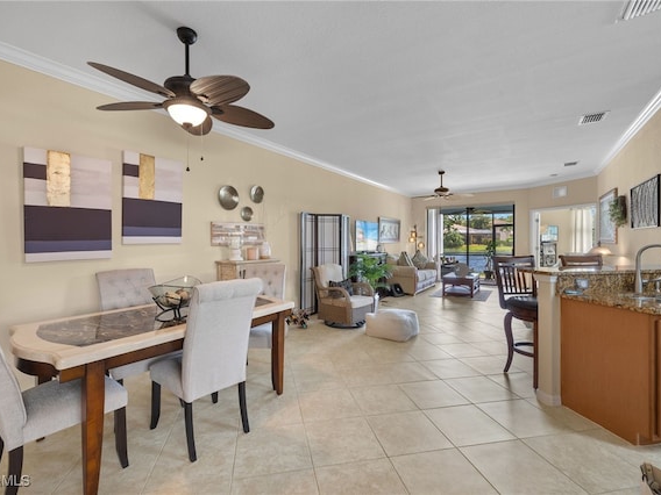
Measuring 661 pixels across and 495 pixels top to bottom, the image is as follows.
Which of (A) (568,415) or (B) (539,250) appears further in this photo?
(B) (539,250)

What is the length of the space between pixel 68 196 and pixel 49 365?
1.69 m

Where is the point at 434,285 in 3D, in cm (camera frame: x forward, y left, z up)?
(878, -295, -108)

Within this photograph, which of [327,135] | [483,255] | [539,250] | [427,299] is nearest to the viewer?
[327,135]

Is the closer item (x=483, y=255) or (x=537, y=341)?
(x=537, y=341)

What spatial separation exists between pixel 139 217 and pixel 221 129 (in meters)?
1.58

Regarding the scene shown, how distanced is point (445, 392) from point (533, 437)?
71 cm

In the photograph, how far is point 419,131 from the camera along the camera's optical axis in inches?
164

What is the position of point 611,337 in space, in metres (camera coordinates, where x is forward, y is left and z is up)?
(2.11, -1.89, -0.61)

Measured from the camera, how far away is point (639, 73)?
2778 mm

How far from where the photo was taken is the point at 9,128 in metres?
2.29

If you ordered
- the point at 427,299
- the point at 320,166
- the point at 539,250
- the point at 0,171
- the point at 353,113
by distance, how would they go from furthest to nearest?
the point at 539,250 > the point at 427,299 > the point at 320,166 > the point at 353,113 > the point at 0,171

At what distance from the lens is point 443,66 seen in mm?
2586

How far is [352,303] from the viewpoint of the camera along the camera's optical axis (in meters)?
4.53

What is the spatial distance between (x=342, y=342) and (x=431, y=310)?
2.45 meters

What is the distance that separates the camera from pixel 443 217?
1036 centimetres

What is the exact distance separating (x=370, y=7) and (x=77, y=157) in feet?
8.73

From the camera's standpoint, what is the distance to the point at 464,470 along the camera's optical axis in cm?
177

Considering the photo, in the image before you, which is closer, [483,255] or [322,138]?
[322,138]

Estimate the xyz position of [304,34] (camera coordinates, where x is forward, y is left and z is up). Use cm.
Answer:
(215, 19, 151)

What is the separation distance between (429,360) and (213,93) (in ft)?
10.5

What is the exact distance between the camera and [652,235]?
3.58 m

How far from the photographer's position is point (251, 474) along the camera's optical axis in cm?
172
